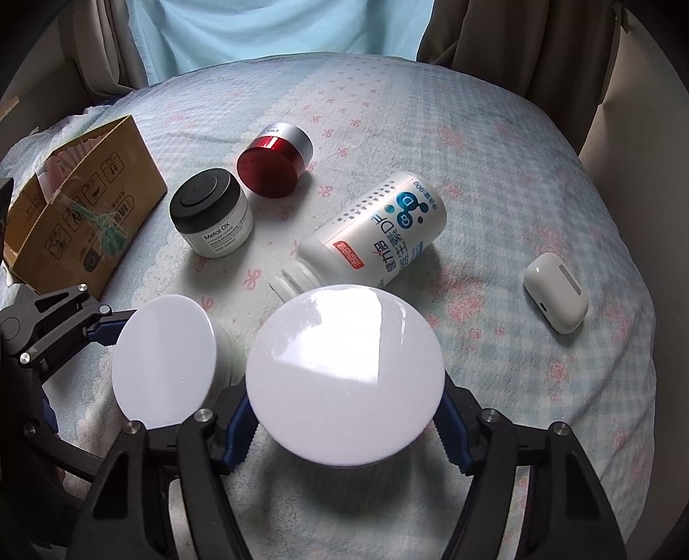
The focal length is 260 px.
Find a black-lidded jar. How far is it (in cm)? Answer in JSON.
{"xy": [211, 213], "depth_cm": 14.3}
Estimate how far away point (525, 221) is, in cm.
18.4
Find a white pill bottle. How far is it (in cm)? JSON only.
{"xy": [375, 235], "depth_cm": 12.8}
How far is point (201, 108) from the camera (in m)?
0.308
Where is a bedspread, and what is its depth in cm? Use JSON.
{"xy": [431, 129], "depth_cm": 24.8}
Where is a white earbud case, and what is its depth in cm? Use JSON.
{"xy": [556, 293], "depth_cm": 13.6}
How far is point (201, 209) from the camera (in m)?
0.139
